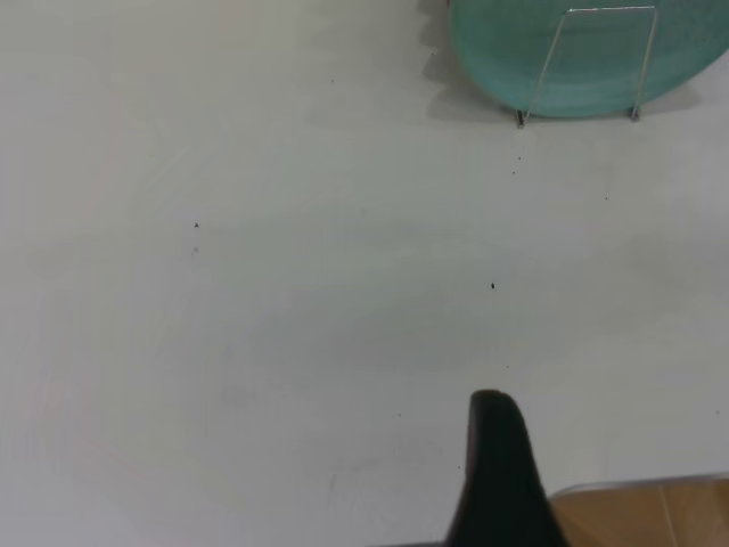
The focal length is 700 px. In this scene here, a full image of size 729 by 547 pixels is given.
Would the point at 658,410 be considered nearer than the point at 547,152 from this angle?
Yes

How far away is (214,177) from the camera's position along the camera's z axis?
519mm

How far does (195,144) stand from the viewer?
534mm

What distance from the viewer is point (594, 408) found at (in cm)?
42.6

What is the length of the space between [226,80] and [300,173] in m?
0.111

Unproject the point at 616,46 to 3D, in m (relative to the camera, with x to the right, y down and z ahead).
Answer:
(0.166, -0.160, 0.477)

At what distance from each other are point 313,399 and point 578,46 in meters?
0.297

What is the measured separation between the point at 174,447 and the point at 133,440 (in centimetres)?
2.7

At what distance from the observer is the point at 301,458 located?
1.388 ft

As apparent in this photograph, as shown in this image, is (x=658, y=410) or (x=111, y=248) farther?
(x=111, y=248)

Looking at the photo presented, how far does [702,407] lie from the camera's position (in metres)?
0.423

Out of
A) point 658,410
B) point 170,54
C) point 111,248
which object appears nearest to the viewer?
point 658,410

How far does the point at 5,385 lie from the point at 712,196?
0.490m

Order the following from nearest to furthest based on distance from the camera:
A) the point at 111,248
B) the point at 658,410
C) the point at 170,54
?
the point at 658,410 < the point at 111,248 < the point at 170,54

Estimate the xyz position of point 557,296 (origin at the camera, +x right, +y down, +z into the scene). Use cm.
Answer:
(12.2, 1.0, 46.0)

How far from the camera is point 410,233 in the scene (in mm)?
488

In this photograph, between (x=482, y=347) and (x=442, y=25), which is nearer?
(x=482, y=347)

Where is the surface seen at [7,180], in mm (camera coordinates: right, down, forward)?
(-274, -76, 529)

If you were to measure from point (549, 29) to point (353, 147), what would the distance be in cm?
15.8

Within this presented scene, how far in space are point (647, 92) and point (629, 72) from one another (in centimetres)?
2.3

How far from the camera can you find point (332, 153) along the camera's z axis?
0.523 meters

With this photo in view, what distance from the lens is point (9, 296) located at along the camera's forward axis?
0.486 metres

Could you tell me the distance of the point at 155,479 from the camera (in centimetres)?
42.3
